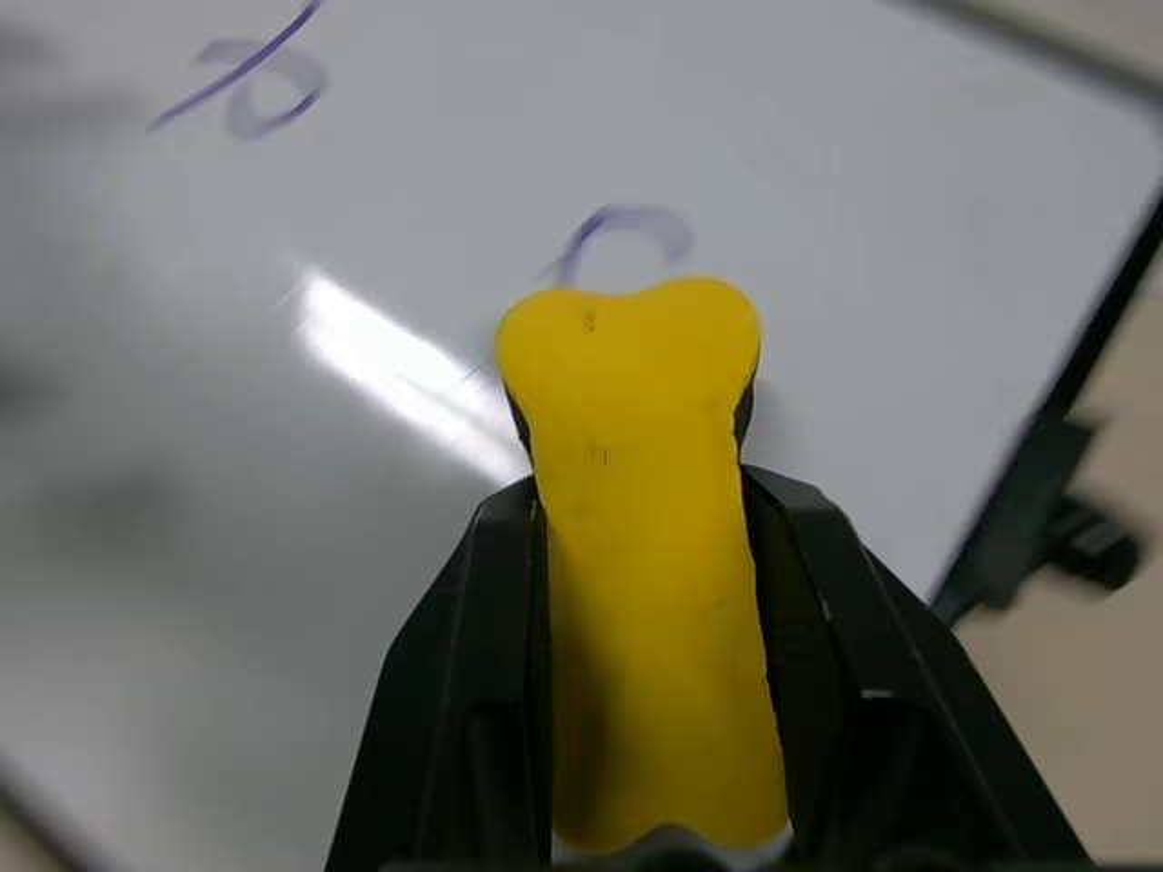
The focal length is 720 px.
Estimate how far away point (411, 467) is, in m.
0.124
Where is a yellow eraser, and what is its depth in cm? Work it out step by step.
Pixel: (640, 547)
Opposite edges: (625, 295), (658, 826)
Span in pixels = √((658 - 625)² + (826 - 295)²) = 532 px
Actual span ≈ 6.7 cm
Depth = focal length × actual span / span in pixels = 720 × 6.7 / 532 = 9.1 cm
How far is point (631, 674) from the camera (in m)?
0.082
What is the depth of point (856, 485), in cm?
11.8
